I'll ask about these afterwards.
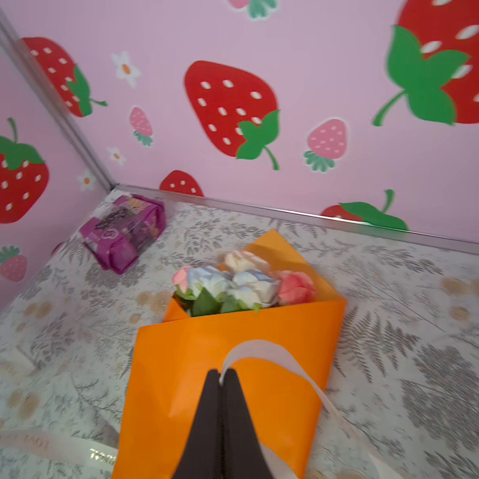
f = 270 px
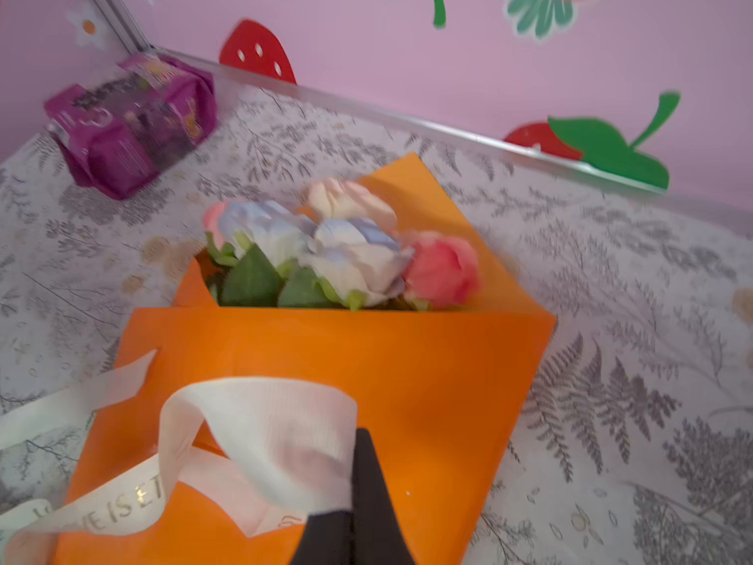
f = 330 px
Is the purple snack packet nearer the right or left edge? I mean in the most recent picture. left
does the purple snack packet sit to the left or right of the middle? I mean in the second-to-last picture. left
